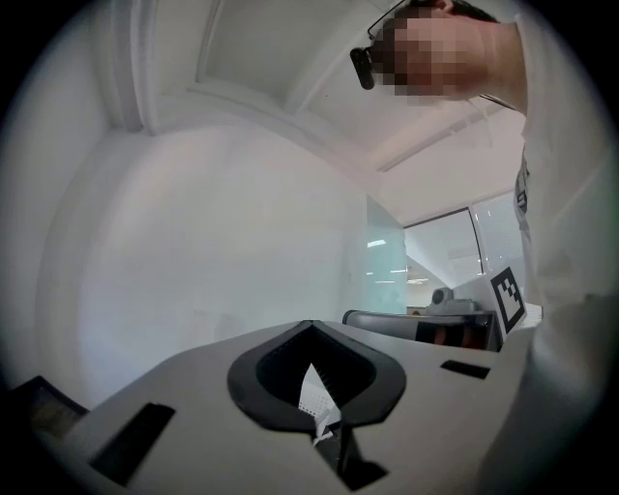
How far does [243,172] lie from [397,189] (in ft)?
6.947

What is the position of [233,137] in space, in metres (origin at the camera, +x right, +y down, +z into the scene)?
(-0.571, -0.830, 0.859)

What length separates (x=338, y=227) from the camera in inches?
47.15

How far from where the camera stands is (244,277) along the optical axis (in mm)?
766

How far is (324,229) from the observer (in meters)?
1.119

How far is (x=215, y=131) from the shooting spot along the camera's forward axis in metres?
0.792

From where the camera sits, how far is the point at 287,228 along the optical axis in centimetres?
96.2

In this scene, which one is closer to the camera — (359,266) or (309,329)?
(309,329)

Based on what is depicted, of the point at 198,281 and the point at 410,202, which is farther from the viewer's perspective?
the point at 410,202

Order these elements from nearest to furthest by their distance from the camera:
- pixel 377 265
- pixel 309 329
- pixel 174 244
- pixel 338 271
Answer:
pixel 309 329 → pixel 174 244 → pixel 338 271 → pixel 377 265

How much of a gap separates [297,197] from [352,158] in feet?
4.318

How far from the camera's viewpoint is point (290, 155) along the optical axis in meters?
1.091

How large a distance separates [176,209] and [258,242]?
1.688ft

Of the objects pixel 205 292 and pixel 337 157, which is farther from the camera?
pixel 337 157

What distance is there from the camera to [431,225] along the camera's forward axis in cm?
157.9

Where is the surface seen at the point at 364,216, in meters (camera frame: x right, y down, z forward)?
(0.539, -0.327, 1.390)

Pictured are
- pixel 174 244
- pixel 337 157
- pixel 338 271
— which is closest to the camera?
pixel 174 244

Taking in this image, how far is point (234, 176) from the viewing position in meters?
0.826

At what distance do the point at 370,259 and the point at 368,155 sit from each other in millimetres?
1798

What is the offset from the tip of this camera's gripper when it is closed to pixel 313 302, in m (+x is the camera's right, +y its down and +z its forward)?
(0.017, 0.313, 0.854)

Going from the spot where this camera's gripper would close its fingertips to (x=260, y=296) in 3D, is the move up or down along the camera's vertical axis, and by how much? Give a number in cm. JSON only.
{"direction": "down", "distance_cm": 22.2}

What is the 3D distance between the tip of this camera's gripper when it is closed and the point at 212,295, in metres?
0.782

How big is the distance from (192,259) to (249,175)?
2.075 ft

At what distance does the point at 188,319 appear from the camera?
569 mm

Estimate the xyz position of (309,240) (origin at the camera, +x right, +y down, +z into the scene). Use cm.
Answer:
(-0.8, -6.0, 103.2)

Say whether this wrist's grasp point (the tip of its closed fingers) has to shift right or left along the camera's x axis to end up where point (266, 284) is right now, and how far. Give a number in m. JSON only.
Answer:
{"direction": "left", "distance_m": 0.265}

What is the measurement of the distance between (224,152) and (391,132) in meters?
2.130
